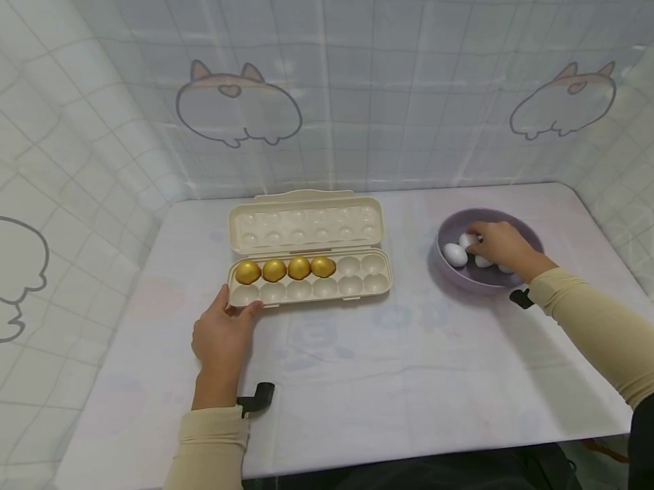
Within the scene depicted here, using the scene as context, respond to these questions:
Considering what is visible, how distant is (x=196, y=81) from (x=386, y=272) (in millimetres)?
480

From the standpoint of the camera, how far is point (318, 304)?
614 mm

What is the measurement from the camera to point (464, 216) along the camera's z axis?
61.0 centimetres

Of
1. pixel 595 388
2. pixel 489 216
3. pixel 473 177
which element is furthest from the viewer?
pixel 473 177

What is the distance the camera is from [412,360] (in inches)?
20.63

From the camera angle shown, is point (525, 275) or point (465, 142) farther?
point (465, 142)

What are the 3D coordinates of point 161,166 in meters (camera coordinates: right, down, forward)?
(-0.344, -0.184, 0.738)

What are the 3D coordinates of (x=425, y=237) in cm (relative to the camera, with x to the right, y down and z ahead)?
(22.2, -2.0, 69.2)

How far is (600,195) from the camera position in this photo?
2.048ft

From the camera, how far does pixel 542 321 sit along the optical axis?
0.526 meters

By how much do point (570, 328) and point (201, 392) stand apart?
508 mm

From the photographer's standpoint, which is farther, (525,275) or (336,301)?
(336,301)

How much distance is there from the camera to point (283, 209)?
0.665 meters

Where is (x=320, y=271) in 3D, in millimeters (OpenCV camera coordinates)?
(-11, 56, 614)

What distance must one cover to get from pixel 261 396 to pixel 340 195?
1.360 ft

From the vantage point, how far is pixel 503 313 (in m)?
0.549

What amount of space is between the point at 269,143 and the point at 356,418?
56.9cm

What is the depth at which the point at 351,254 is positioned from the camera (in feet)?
2.058

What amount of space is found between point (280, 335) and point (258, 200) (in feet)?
0.953

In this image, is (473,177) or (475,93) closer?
(475,93)

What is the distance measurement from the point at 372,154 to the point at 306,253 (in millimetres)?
275

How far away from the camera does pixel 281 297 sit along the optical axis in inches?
24.06

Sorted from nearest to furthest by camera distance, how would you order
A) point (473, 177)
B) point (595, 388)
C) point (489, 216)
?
point (595, 388)
point (489, 216)
point (473, 177)
